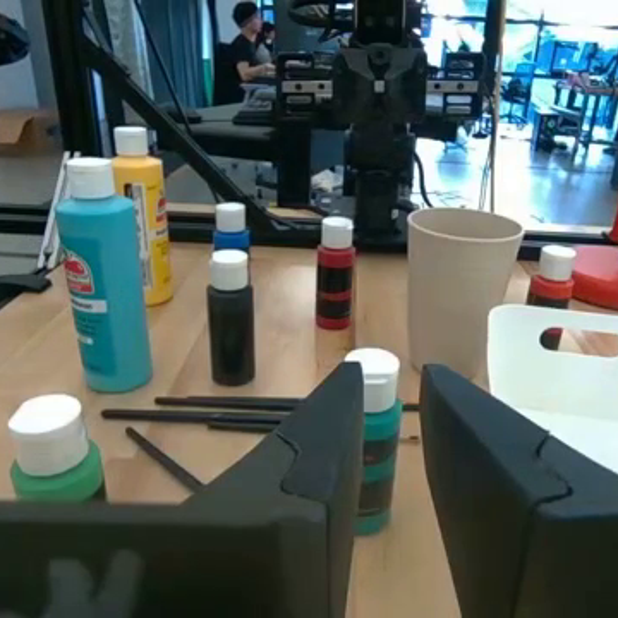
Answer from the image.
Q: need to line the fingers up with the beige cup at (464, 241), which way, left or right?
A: Right
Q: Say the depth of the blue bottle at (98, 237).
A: 13.8 in
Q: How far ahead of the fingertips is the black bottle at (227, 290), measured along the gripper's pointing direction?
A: 10.8 in
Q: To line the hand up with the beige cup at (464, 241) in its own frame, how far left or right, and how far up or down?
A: Right 2.9 in, down 1.5 in
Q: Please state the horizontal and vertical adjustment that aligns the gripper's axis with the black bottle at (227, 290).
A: Left 3.7 in, down 2.7 in
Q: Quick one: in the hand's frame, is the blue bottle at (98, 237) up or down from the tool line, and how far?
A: Down 0.9 in
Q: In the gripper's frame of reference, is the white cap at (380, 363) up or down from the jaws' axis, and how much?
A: Down 2.5 in
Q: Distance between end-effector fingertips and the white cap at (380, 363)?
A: 6.4 in
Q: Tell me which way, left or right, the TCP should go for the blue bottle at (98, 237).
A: Left
